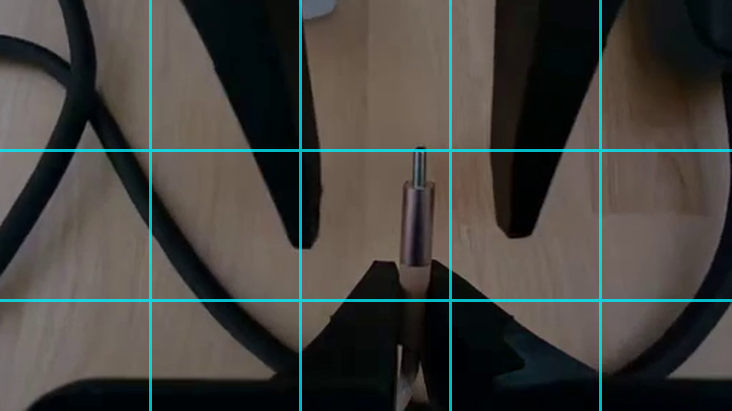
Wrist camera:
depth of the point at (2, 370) 17.4 centimeters
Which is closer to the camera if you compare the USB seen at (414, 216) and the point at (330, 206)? the USB seen at (414, 216)
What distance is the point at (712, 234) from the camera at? 18.4 centimeters
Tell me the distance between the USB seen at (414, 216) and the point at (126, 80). 16.8 centimeters
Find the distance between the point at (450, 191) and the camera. 18.9 centimeters
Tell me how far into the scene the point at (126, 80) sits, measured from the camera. 20.2 centimeters
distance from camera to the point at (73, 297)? 18.0 centimeters
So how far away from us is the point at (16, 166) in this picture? 19.3 centimeters
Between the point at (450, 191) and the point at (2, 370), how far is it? 18.7 centimeters
